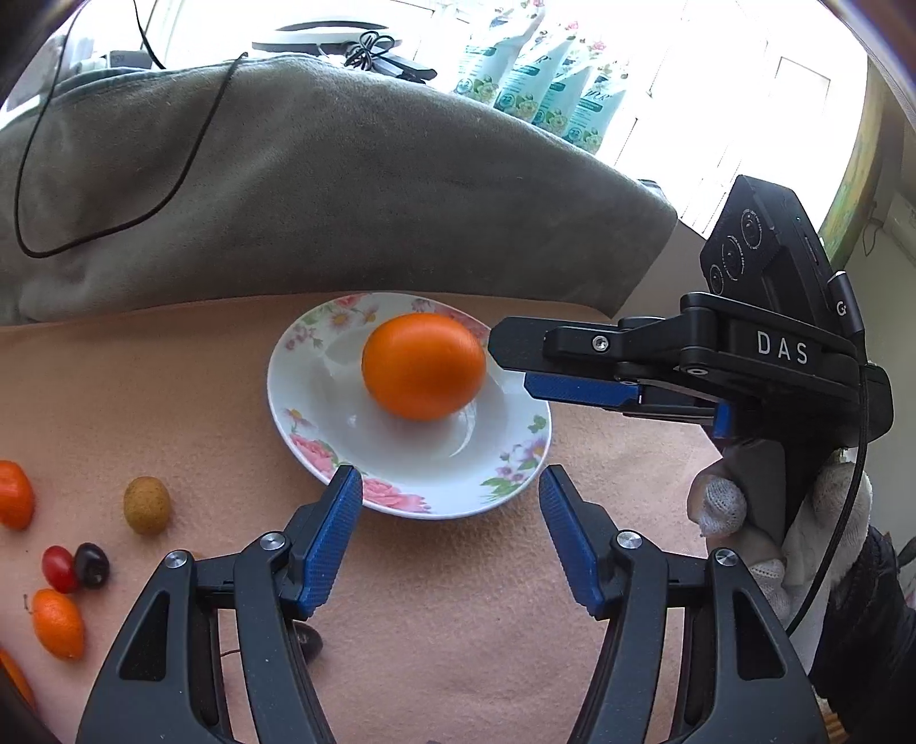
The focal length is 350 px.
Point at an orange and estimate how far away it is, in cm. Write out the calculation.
Position in the image: (424, 365)
Edge pixels: (362, 367), (485, 367)
Size in pixels = 485 - 362 = 123 px
True size ≈ 6.9 cm
Depth = focal length * true size / size in pixels = 350 * 6.9 / 123 = 19.6 cm
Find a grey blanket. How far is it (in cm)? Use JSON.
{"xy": [329, 179], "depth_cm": 18.9}
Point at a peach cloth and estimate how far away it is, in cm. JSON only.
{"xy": [456, 634], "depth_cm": 13.8}
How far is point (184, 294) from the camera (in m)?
0.197
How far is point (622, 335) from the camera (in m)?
0.098
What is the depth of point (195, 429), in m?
0.166
